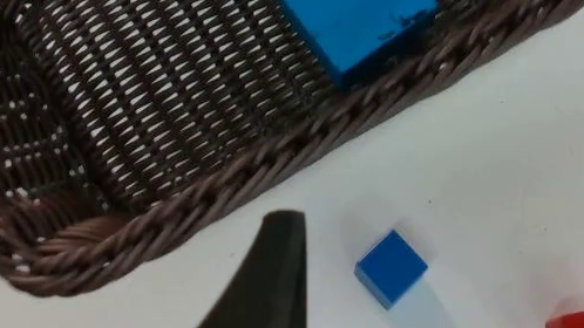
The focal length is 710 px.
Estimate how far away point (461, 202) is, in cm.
43.6
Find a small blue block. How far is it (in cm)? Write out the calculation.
Location: (392, 266)
Edges: (369, 289), (411, 249)
Apparent size = √((411 - 369)² + (289 - 249)²) = 58 px
Actual size ≈ 3.3 cm
Distance = focal length × actual size / apparent size = 710 × 3.3 / 58 = 40.4 cm
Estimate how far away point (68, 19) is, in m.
0.47
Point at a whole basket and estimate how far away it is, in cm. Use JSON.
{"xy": [123, 84], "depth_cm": 45.4}
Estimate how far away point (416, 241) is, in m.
0.43
